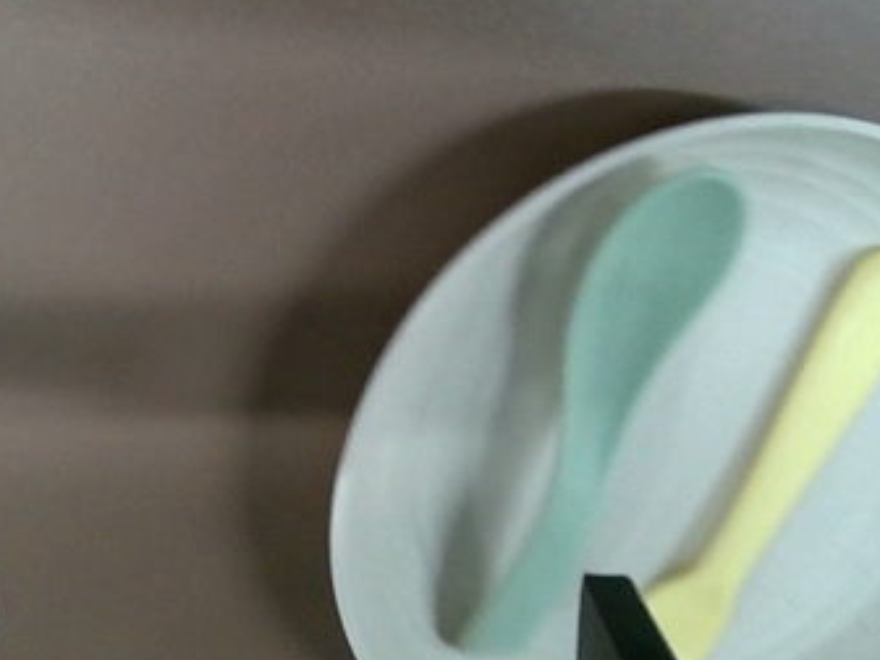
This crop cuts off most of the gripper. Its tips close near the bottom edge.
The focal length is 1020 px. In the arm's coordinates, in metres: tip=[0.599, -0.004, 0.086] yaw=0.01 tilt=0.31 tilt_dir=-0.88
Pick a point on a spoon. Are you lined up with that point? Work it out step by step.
Spoon: at (661, 263)
Going straight down, the gripper lands at: (235, 387)
Offset right in the picture ≈ 0.099 m
Offset up in the picture ≈ 0.031 m
Picture right, in the arm's axes = (cos(yaw), sin(yaw)) = (cos(0.01), sin(0.01)) = (1.000, 0.010)
Picture up, in the arm's axes = (-sin(yaw), cos(yaw)) = (-0.010, 1.000)
Move = offset right · picture right + offset up · picture up = 0.099 · (1.000, 0.010) + 0.031 · (-0.010, 1.000) = (0.099, 0.032) m
Target = tip + move = (0.599, -0.004) + (0.099, 0.032) = (0.698, 0.028) m
Distance to move = √(0.099² + 0.032²) = 0.104 m
Lined up (within 0.02 m)? 0.104 ≥ 0.02, so no
